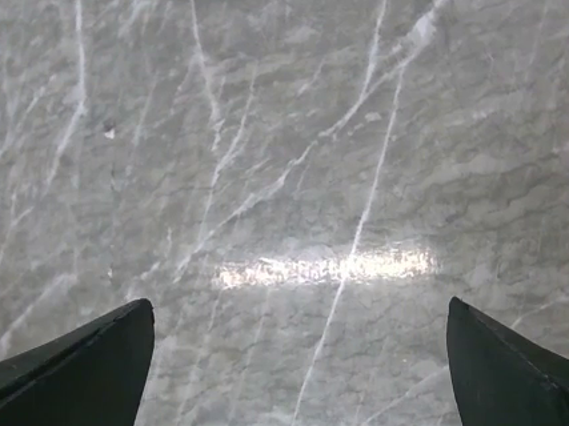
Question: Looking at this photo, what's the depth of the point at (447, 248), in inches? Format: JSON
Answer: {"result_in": 10.4}

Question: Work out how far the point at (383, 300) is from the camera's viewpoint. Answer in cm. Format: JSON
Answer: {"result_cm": 27.7}

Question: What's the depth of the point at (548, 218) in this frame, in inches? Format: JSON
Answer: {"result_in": 9.6}

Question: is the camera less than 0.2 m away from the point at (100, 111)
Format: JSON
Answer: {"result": false}

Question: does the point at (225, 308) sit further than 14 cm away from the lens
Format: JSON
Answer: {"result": true}

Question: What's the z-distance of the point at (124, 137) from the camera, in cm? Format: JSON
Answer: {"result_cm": 38.8}

